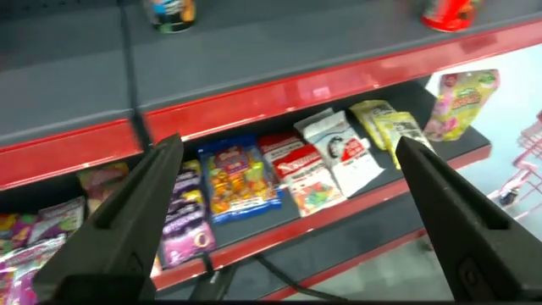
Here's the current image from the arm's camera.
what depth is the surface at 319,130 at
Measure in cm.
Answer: 77.4 cm
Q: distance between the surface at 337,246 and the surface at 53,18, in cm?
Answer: 101.4 cm
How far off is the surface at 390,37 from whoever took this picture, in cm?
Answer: 38.5 cm
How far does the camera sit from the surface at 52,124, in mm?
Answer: 281 mm
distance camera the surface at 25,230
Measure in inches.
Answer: 25.2 in
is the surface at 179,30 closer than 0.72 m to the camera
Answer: yes
